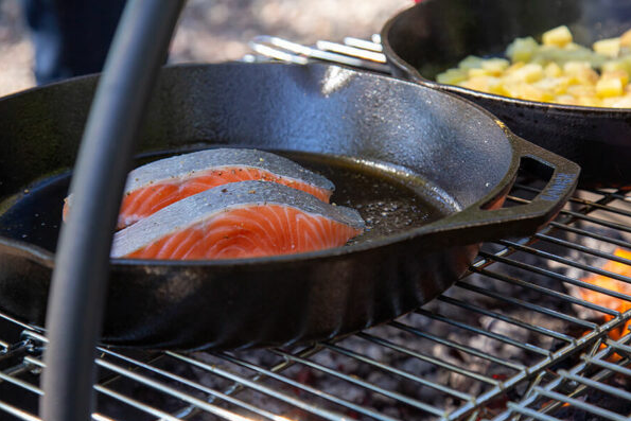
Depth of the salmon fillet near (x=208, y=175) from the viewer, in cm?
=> 69.0 centimetres from the camera.
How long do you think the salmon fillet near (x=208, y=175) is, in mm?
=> Roughly 137 millimetres.
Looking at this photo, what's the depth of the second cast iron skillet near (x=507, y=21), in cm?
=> 90.5 centimetres.
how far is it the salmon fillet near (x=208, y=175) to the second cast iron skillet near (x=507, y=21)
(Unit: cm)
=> Looks like 30.2 centimetres.
